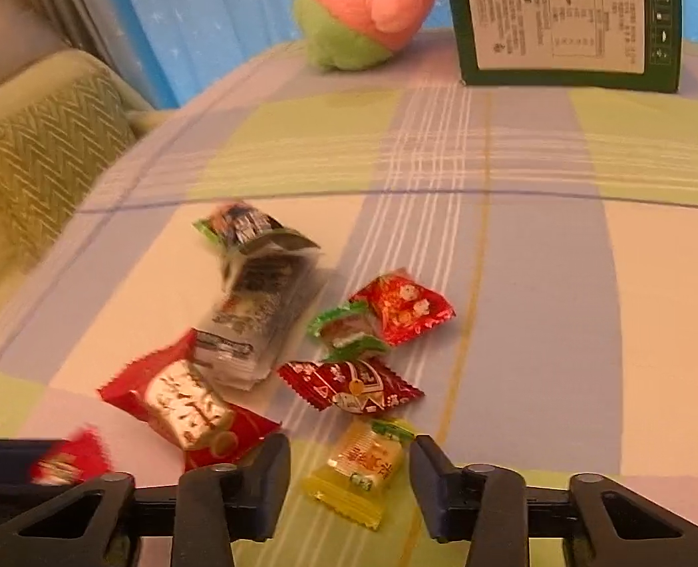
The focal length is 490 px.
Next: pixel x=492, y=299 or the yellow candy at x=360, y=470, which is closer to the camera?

The closer one is the yellow candy at x=360, y=470.

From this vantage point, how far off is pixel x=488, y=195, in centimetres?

About 29.0 cm from the camera.

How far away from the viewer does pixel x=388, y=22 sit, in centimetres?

It's about 41.4 cm away.

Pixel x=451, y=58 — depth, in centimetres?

Depth: 47.9 cm.

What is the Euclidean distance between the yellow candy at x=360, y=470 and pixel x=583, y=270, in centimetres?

roughly 14.8 cm

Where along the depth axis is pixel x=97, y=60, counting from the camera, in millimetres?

Somewhere near 1167 mm.

